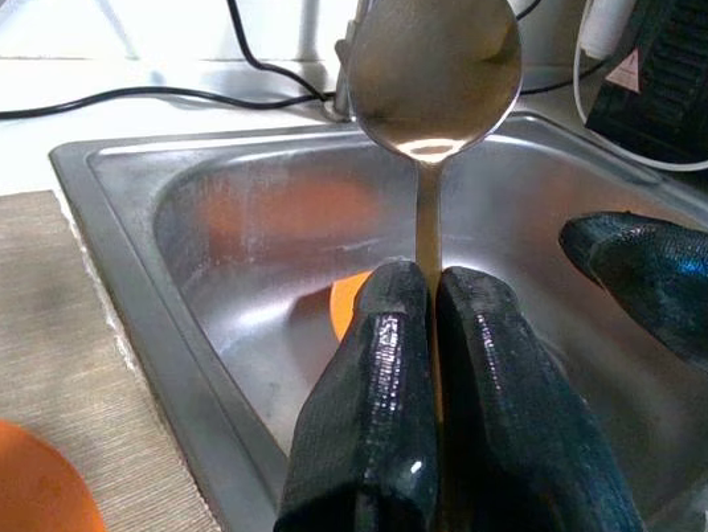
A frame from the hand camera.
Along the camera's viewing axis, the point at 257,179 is 44.9 cm out.
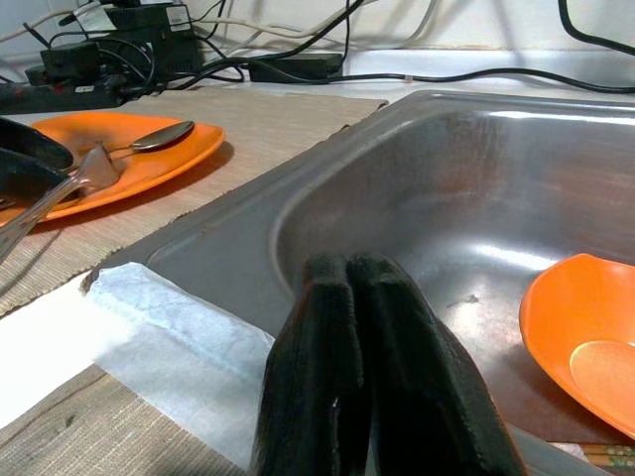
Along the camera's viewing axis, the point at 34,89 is 53.3 cm out.
